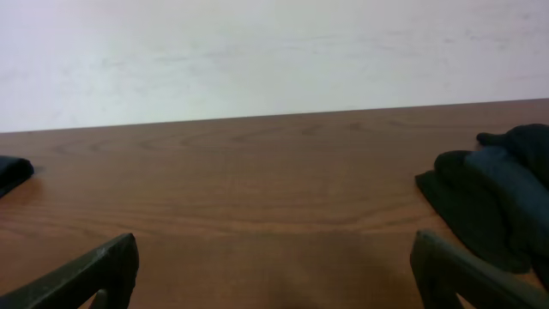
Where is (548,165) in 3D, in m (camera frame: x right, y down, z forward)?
(0.323, 0.014, 0.323)

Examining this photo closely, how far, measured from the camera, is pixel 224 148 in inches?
19.95

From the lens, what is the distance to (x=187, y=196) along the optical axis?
39.9 cm

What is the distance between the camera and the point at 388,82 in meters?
0.55

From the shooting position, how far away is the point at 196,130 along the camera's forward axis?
585mm

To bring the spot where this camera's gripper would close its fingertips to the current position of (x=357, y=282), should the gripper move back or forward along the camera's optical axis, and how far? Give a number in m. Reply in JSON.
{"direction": "forward", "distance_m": 0.167}

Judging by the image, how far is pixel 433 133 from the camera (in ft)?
1.57

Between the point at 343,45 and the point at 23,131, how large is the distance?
782 millimetres

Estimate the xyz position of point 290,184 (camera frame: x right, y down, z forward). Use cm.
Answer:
(2.6, 4.5, 39.7)

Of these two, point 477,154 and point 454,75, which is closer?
point 477,154

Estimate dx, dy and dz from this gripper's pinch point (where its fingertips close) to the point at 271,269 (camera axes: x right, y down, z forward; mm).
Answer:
(0, 84, 187)

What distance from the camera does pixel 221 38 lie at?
53.5 centimetres

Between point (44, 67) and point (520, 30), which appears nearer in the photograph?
point (520, 30)

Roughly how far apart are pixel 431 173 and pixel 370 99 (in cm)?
24.2

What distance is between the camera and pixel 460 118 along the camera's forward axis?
1.670ft

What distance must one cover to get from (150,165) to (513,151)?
54.4cm

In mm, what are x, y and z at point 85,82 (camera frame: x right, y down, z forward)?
(-409, -155, 605)

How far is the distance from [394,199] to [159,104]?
511 mm

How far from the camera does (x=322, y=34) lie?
518 millimetres

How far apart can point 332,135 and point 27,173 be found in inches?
21.41

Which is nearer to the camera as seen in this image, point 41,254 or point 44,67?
point 41,254

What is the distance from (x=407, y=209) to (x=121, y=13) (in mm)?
593

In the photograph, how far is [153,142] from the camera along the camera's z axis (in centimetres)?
55.5

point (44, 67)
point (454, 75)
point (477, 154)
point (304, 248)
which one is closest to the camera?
point (304, 248)

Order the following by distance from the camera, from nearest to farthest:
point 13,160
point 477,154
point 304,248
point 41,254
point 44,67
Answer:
point 304,248 → point 41,254 → point 477,154 → point 13,160 → point 44,67

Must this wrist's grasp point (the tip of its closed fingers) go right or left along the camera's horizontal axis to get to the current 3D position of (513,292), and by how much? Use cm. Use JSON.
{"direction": "right", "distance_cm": 5.2}

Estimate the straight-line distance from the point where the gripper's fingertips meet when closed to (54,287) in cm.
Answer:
5.9
